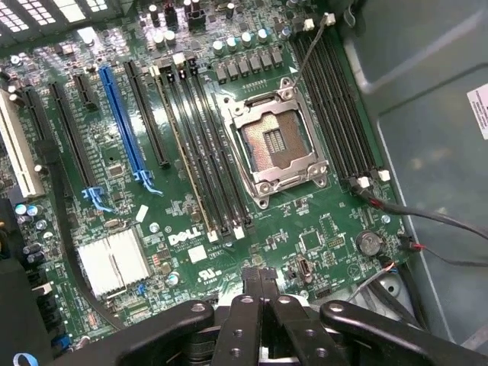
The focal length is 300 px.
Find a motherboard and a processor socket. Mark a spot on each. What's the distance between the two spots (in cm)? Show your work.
Motherboard: pixel (207, 168), depth ≈ 25.5 cm
Processor socket: pixel (275, 142), depth ≈ 26.3 cm
Difference across the image ≈ 6.2 cm
Depth difference = 26.3 - 25.5 = 0.8 cm
Straight-line distance = √(difference across the image² + depth difference²) = √(6.2² + 0.8²) = 6.3 cm
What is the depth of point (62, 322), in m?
0.237
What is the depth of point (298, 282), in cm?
26.2
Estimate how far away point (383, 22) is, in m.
0.226
